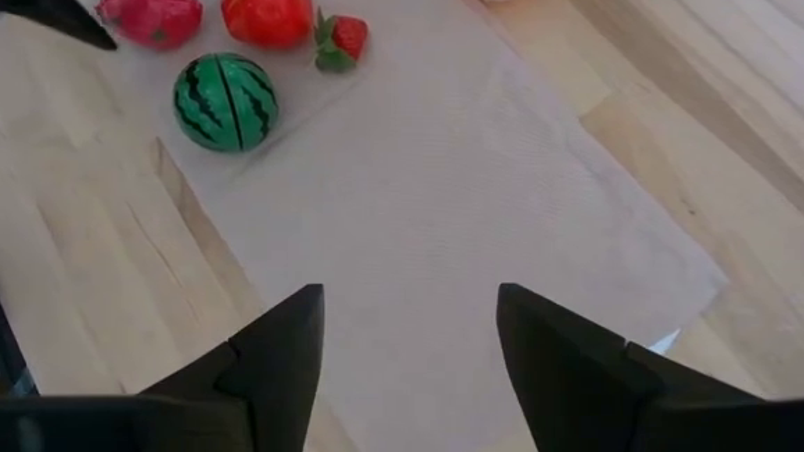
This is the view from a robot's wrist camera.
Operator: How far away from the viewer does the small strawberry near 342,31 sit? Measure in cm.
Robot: 28.8 cm.
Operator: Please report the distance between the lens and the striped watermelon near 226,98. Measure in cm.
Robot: 26.1 cm.
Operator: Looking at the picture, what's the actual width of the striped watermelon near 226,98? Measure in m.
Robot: 0.059 m.
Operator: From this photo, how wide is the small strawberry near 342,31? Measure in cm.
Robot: 3.2 cm.
